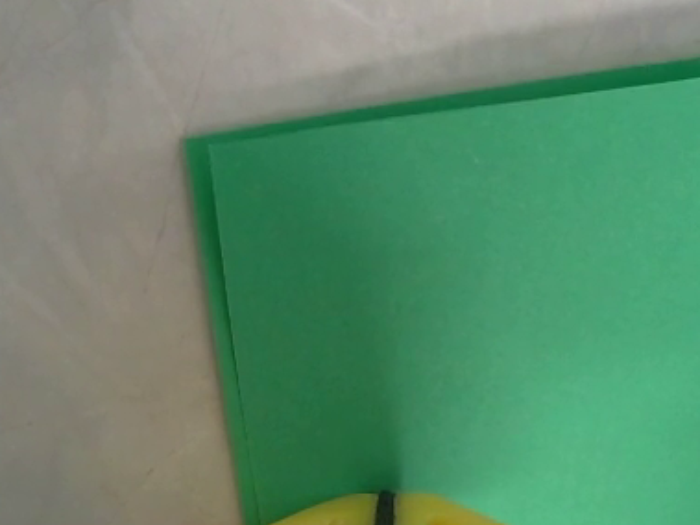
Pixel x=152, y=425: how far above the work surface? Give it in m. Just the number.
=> 0.000
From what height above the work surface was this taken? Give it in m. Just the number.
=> 0.058
